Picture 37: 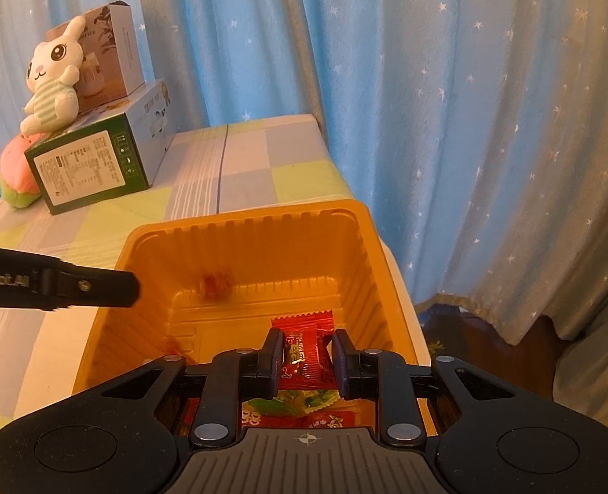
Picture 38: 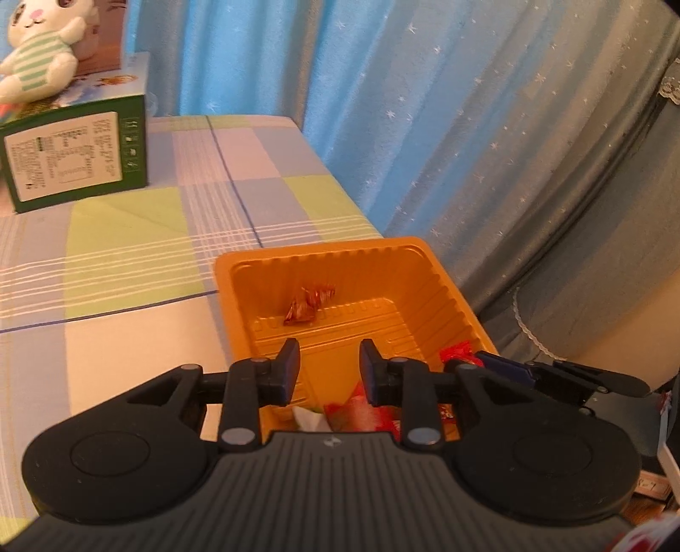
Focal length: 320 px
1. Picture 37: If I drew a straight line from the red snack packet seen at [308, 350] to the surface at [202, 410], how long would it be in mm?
77
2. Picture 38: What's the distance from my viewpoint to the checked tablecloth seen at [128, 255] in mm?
285
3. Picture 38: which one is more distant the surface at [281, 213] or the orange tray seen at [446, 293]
surface at [281, 213]
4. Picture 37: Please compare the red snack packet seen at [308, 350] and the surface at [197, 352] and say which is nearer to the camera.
red snack packet seen at [308, 350]
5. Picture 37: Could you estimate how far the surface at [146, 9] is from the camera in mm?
486
